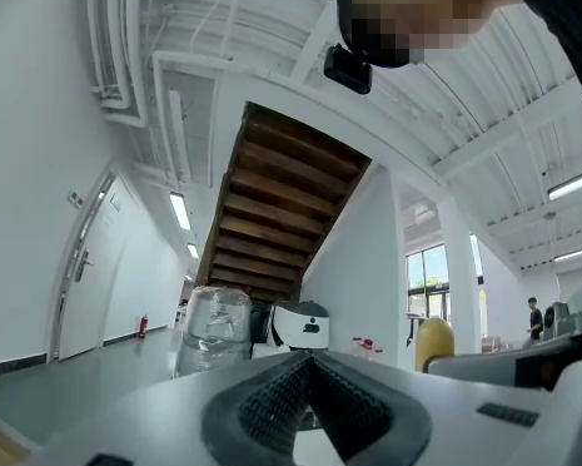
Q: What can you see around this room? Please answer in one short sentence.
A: A staircase, a white door, a fire extinguisher, plastic-wrapped items, windows, ceiling pipes, lights and a person in the background.
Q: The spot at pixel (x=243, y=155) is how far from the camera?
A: 1.7 m
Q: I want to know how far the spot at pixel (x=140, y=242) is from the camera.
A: 2.6 m
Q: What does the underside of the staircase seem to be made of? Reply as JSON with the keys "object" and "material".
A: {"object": "staircase underside", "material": "wood, or something that looks like it"}
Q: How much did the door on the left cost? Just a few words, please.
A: Can't tell from the photo.
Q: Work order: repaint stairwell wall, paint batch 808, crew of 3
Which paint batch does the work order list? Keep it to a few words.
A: Batch 808.
